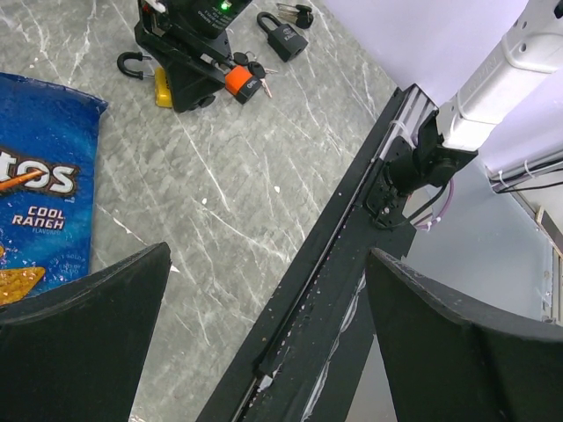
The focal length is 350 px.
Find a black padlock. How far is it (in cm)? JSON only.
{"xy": [284, 40], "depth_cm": 54.4}
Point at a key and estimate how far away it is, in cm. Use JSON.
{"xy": [257, 69], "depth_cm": 51.2}
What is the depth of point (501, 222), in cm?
75.9
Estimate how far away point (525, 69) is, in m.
0.352
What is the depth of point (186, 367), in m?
0.339
